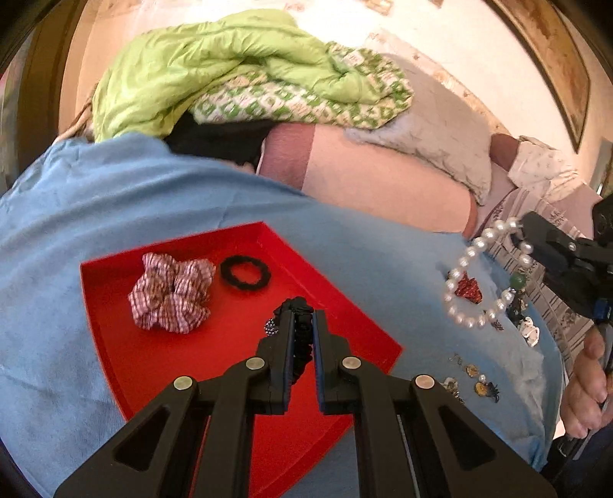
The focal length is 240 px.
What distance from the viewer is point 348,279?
13.28 inches

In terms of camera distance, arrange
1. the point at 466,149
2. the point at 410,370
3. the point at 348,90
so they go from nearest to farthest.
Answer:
the point at 410,370
the point at 348,90
the point at 466,149

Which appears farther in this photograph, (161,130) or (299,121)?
(299,121)

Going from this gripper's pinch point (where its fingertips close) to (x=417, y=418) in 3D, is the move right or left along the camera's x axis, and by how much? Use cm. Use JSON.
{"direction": "right", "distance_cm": 3.5}

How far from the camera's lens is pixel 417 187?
615 mm

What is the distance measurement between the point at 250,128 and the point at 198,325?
46.4 cm

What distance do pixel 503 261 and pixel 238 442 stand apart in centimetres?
96.4

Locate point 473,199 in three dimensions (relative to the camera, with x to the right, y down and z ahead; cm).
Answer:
(65.5, -22.0, 72.2)

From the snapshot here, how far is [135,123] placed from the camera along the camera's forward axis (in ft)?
1.108

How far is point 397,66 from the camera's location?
44.4 cm

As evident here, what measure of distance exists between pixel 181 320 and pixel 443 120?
0.833 m

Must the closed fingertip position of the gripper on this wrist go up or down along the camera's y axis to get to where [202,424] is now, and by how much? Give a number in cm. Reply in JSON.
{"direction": "down", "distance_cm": 2.1}

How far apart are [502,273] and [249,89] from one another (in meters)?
0.960

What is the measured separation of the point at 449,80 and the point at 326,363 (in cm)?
109.8

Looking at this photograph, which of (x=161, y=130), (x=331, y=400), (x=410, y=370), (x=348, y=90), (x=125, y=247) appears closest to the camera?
(x=331, y=400)

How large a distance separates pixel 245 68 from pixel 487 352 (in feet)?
2.638

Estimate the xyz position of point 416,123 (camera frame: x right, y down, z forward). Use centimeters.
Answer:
(31.0, -36.7, 52.4)

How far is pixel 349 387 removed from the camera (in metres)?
0.069

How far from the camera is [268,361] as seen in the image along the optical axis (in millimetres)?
80

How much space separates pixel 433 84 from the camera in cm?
54.1

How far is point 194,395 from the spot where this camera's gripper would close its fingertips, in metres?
0.079

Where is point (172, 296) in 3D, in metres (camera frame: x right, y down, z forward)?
(-0.111, 0.034, 0.175)

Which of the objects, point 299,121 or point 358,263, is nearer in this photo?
point 358,263

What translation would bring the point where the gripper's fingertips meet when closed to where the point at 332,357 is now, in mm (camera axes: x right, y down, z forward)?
(11, 3, -49)

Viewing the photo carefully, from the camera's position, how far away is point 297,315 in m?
0.117

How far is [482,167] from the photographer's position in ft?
2.161
